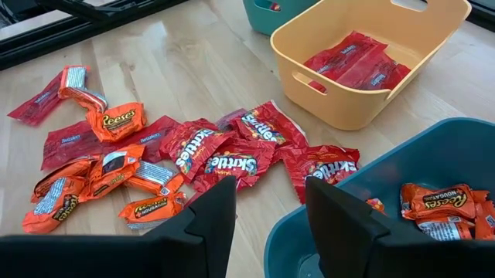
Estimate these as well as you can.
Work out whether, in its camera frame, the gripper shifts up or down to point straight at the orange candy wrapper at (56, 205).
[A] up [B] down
B
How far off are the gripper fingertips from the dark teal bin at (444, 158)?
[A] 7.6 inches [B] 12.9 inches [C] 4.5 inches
A
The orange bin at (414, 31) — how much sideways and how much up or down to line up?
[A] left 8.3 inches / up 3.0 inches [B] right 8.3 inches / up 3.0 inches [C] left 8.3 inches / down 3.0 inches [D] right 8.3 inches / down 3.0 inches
B
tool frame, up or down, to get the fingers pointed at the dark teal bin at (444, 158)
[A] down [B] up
A
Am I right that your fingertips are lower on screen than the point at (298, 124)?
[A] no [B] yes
B
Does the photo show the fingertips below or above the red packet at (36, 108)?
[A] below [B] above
A
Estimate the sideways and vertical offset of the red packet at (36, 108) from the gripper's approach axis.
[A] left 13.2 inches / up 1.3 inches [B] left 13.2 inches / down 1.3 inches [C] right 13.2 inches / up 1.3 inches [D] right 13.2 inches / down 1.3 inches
B
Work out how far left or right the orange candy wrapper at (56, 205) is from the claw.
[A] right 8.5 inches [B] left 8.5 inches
B
